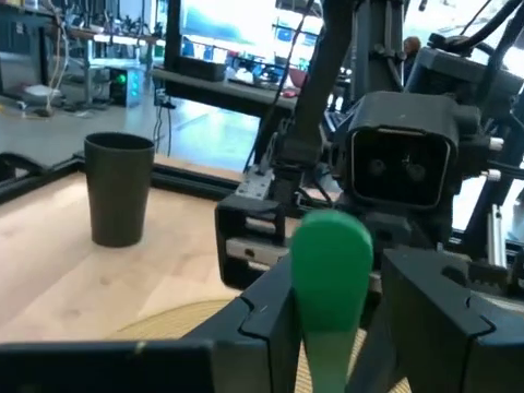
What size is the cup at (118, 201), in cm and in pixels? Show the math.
Actual span ≈ 14.1 cm
Endpoints: (118, 133), (118, 247)
Span in the image = 247 - 133 = 114 px
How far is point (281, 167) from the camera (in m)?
0.636
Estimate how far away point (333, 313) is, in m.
0.084
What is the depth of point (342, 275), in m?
0.080
